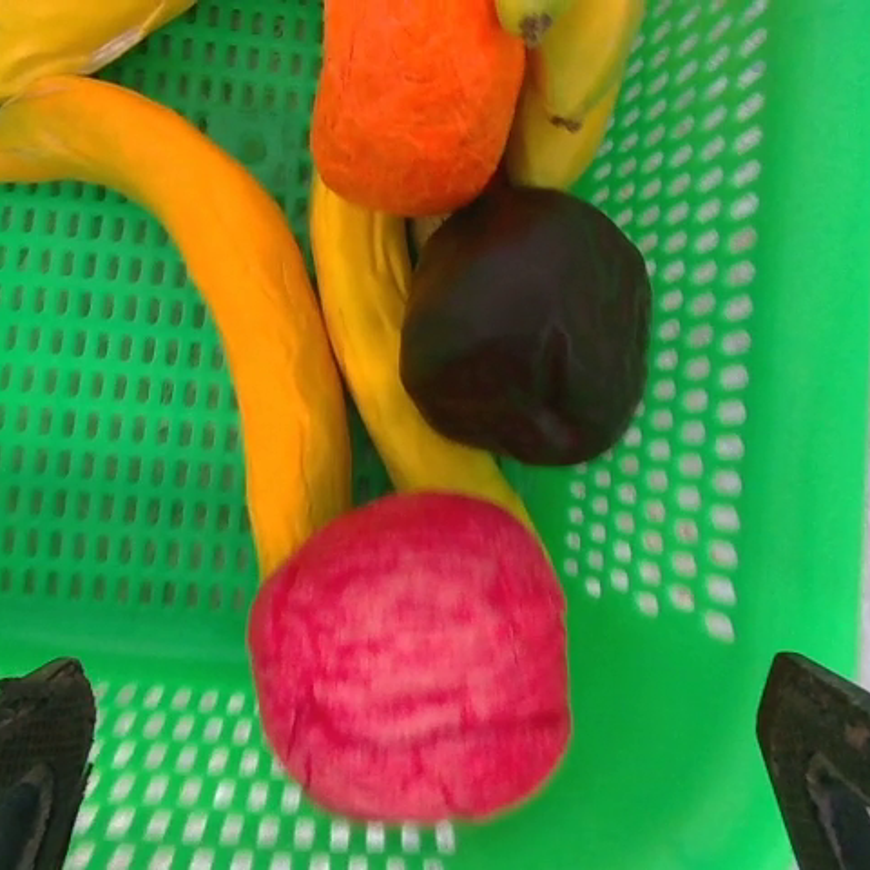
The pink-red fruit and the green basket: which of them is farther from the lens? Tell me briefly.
The green basket is deeper.
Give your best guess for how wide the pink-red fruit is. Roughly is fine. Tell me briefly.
60 mm or so.
